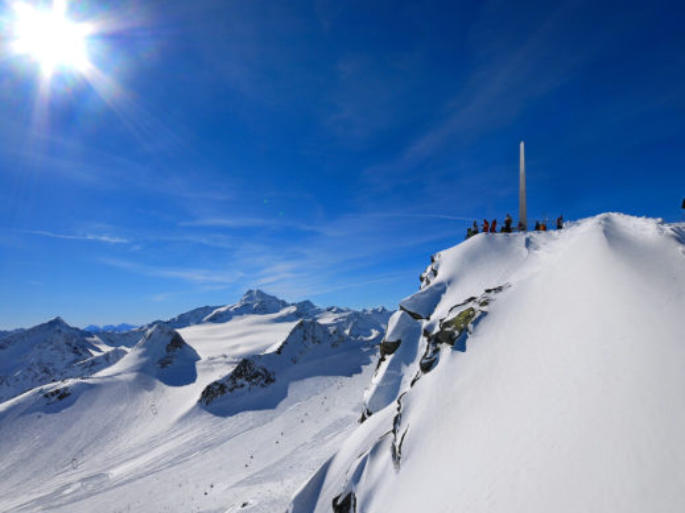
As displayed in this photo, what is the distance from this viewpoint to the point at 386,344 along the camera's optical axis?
23.9 m

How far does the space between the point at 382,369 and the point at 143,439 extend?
40.2m

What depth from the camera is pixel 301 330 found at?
2714 inches

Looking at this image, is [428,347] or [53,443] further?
[53,443]

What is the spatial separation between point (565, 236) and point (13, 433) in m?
69.7

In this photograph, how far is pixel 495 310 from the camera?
49.0 feet

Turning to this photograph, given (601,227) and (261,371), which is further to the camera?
(261,371)

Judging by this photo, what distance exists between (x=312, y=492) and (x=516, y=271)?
630 inches

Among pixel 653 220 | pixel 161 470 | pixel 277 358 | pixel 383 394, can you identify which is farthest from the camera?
pixel 277 358

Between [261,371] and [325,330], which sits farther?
[325,330]

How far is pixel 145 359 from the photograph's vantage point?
67.5 m

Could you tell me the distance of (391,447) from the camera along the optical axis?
12.9m

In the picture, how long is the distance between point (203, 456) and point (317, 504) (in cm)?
2617

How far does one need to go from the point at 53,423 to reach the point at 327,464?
172ft

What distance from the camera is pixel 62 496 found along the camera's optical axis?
32.6 m

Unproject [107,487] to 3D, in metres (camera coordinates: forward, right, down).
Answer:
(32.46, -22.55, 22.40)

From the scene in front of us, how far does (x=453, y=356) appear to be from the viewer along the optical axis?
14.3 m

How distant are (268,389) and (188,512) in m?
31.1

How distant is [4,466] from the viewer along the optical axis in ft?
135

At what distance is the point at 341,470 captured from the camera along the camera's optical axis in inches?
623

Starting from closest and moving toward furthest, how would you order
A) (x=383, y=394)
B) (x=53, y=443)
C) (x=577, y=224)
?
(x=383, y=394)
(x=577, y=224)
(x=53, y=443)

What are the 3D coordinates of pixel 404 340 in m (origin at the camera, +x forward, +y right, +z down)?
(22.99, 4.31, 5.92)

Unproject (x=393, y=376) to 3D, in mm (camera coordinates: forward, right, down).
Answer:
(21486, 3344, 7816)
